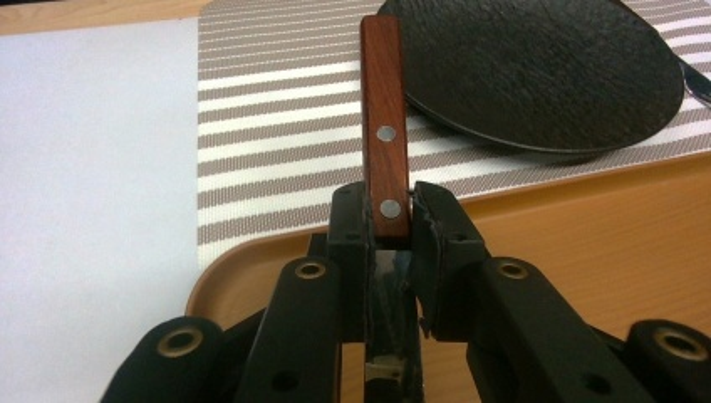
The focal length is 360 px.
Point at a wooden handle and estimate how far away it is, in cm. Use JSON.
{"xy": [381, 52], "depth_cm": 11.6}
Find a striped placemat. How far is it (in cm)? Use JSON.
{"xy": [280, 56], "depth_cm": 27.9}
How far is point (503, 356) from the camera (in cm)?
6.5
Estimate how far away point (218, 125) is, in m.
0.235
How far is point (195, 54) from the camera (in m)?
0.279
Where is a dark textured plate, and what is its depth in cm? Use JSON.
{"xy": [544, 74], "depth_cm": 25.6}
